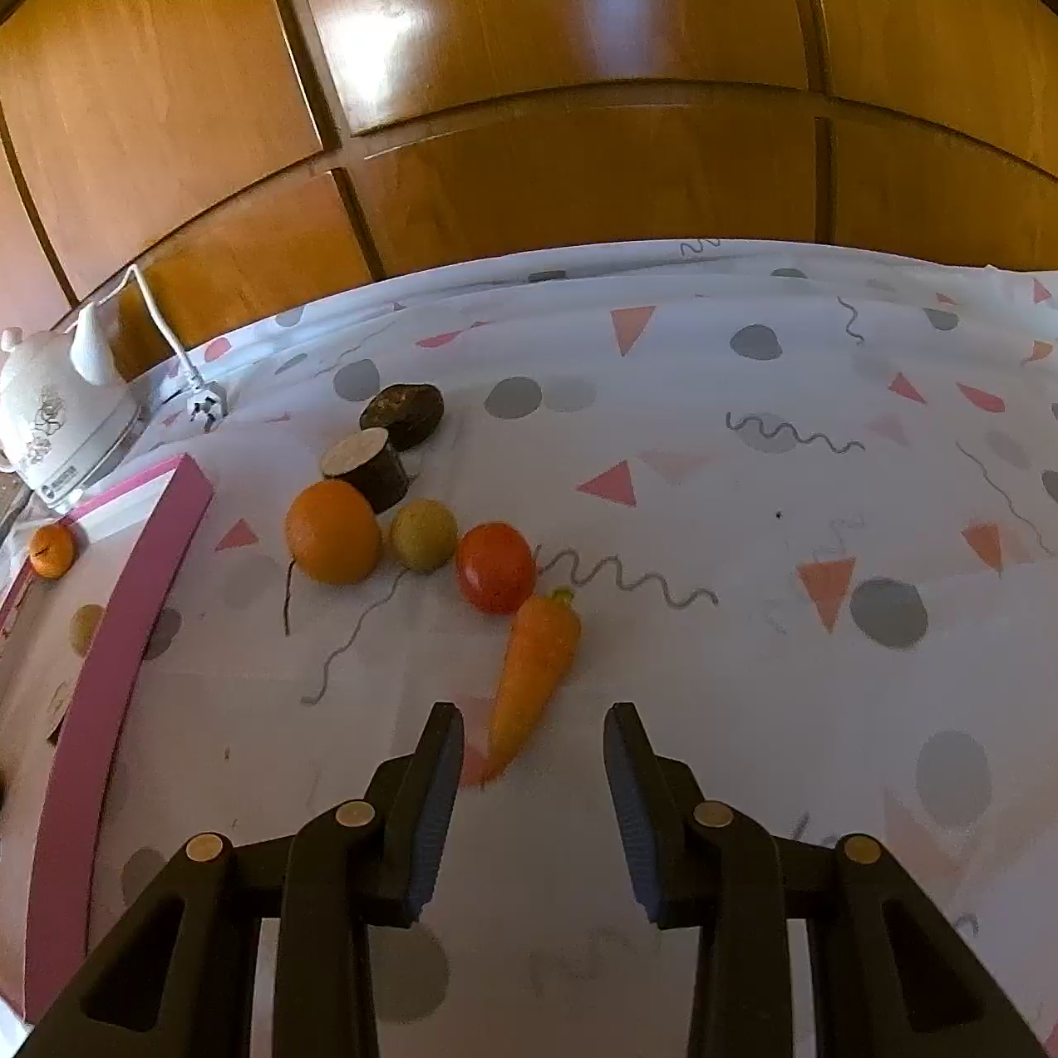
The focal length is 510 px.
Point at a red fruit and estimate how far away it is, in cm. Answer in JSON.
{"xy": [494, 560], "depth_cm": 16.2}
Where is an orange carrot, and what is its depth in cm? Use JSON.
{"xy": [545, 628], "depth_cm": 14.6}
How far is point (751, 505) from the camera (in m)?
0.185
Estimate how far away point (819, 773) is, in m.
0.118
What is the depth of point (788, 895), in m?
0.061
